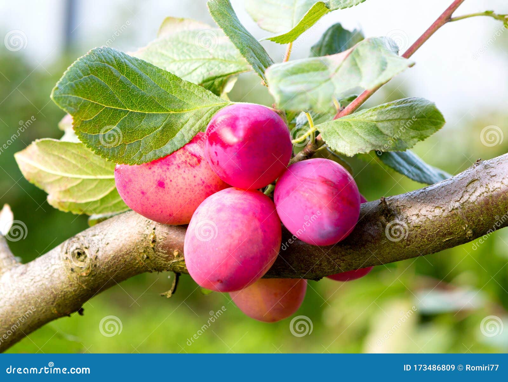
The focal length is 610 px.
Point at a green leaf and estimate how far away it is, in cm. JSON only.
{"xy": [132, 106], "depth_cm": 24.8}
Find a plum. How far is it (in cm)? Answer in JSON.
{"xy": [170, 184], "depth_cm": 25.6}
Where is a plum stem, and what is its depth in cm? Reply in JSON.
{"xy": [308, 131], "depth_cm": 26.3}
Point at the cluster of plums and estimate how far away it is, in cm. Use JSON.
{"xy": [243, 209], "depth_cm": 24.1}
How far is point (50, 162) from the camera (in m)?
0.315
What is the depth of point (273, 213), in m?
0.250
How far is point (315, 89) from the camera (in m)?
0.203
